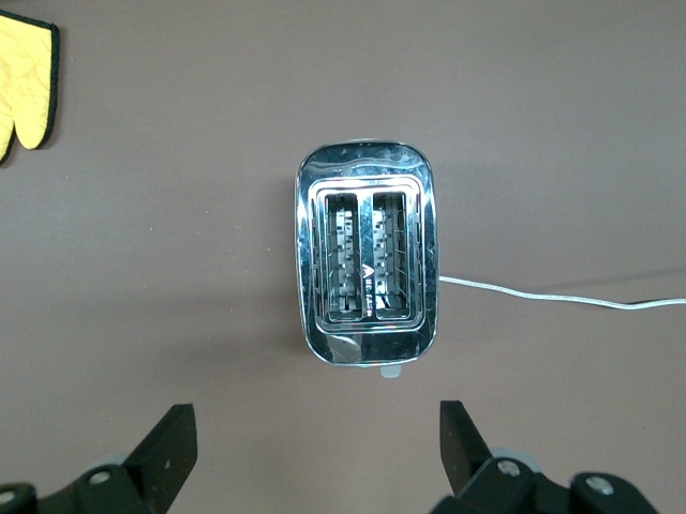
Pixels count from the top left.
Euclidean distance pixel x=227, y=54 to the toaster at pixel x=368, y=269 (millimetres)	400
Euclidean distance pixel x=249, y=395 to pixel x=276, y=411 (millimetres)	49
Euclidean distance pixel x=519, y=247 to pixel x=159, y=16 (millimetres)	637
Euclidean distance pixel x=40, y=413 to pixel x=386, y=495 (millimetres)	565
